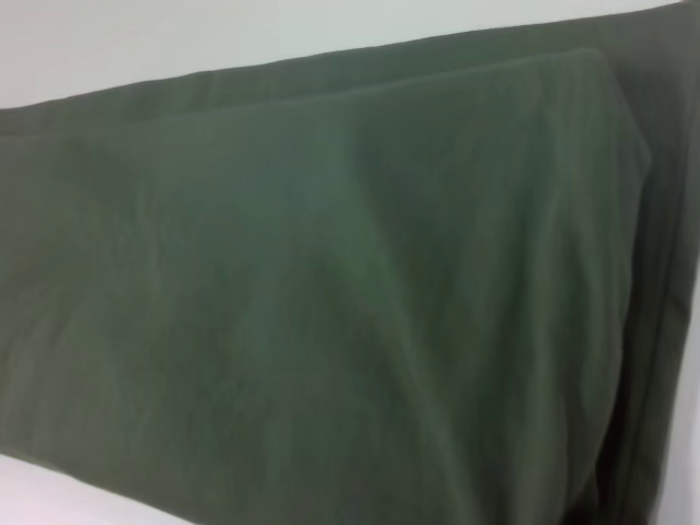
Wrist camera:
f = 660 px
Q1. Distance between the surface at (76, 359) and the surface at (270, 190) please
Use inches.
A1. 5.6in

Q2. What's the front-to-back distance from the surface at (270, 190) to the surface at (96, 35), relative to the camera? Use inches.
A2. 7.1in

Q3. Could you estimate how far the surface at (76, 359) is from the camera? Use inches.
A3. 14.2in

Q4. Measure the surface at (141, 31) to the surface at (174, 415), straight line. Use inches.
A4. 12.2in

